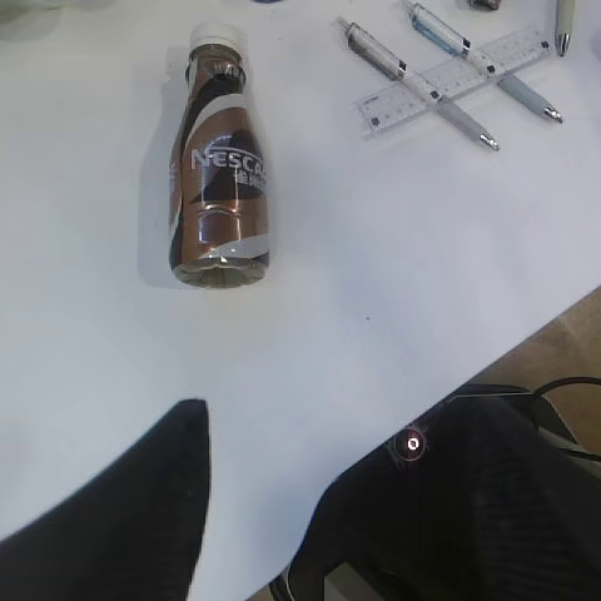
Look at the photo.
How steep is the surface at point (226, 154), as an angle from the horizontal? 10°
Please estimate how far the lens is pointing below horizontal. 76°
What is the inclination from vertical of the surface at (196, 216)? 65°
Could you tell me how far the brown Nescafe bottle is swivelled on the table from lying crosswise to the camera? 87°
